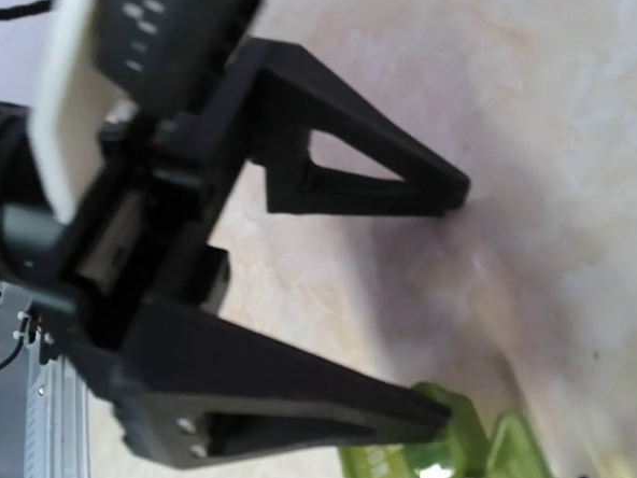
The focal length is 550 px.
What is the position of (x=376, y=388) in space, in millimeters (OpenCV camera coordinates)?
(13, 35, 124)

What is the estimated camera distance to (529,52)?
0.622 ft

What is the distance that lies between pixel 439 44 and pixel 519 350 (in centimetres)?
13.8

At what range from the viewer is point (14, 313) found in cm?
62.2

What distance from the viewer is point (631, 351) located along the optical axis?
0.132 meters

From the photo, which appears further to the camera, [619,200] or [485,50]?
[485,50]

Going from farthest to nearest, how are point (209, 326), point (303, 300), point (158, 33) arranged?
1. point (303, 300)
2. point (209, 326)
3. point (158, 33)

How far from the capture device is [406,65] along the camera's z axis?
9.45 inches

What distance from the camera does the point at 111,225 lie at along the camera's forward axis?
0.428 ft

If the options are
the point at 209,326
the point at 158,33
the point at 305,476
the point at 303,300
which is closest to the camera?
the point at 158,33

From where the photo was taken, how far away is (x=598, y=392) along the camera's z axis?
135 millimetres

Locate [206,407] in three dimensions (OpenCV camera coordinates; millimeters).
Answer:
(-24, 36, 114)

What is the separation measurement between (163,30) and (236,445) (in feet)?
0.354

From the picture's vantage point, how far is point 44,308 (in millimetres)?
117

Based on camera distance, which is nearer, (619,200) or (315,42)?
(619,200)

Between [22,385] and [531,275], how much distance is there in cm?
51.7

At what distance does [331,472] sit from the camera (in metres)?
0.192

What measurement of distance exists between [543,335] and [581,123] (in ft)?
0.228

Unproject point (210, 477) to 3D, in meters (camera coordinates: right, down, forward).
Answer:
(-0.051, 0.112, 0.243)

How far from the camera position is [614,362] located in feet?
0.441

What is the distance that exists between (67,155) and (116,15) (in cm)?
4.6

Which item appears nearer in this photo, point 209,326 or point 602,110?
point 209,326

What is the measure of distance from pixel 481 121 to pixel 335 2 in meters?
0.155
